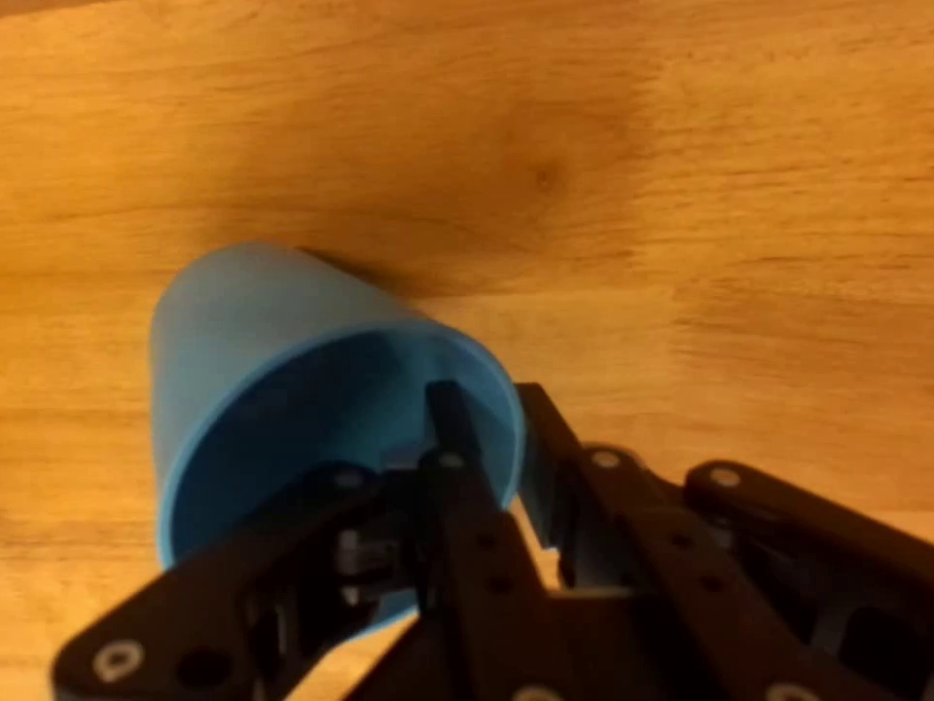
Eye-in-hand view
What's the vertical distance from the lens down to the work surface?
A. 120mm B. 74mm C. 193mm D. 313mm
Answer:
C
